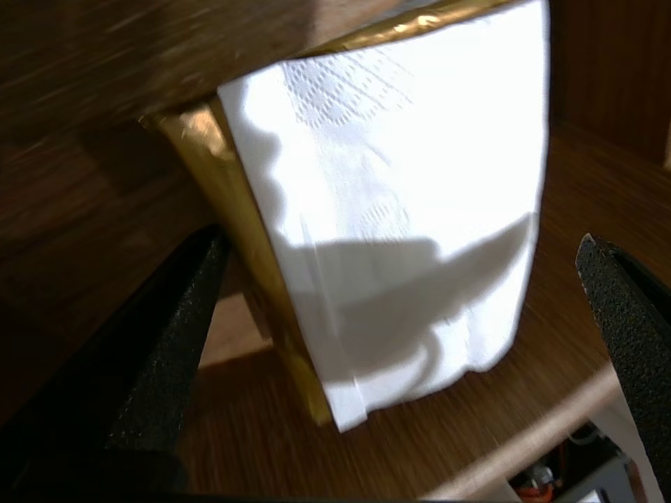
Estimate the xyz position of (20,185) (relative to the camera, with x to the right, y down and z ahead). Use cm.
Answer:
(-10.7, -2.3, 16.4)

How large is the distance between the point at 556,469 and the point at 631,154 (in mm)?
252

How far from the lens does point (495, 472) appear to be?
179mm

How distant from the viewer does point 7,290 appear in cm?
18.0

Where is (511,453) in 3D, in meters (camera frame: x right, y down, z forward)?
(0.071, 0.082, 0.179)

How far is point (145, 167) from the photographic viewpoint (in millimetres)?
176

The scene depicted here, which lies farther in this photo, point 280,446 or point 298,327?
point 280,446

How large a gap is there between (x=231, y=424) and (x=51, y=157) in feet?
0.428

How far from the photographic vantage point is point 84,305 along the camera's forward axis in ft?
0.641

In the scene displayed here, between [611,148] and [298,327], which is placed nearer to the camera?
[298,327]

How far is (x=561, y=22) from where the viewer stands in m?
0.192

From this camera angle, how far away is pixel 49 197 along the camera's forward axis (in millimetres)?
169

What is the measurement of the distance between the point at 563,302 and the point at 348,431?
11.2 cm

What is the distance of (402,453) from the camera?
0.190 m

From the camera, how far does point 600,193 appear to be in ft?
0.658

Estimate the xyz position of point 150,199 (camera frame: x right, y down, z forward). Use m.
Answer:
(-0.071, -0.020, 0.182)

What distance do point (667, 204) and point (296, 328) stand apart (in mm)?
156

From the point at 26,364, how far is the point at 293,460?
0.357ft

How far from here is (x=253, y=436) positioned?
0.205 metres

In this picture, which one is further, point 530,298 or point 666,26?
point 530,298

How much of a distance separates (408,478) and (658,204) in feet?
0.501
